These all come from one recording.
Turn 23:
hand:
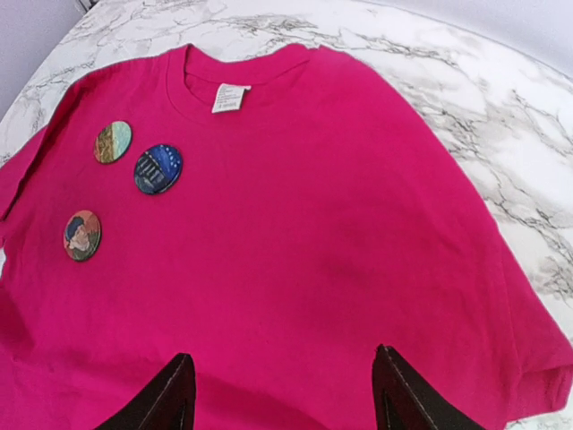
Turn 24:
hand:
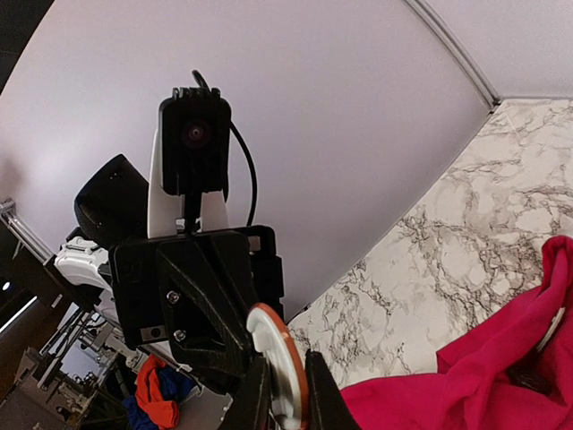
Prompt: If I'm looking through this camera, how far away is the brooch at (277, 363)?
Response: 81 mm

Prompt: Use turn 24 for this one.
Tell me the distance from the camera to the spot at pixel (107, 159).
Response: 596 mm

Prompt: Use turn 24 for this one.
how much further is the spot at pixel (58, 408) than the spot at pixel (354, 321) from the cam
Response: 1690 mm

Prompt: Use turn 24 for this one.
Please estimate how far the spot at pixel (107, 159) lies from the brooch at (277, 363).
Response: 655 mm

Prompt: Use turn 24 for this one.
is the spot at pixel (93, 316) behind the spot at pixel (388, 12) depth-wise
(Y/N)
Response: Y

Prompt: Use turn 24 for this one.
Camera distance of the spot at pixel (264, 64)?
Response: 561 mm

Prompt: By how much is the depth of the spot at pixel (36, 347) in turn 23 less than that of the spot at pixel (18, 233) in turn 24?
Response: 412 mm

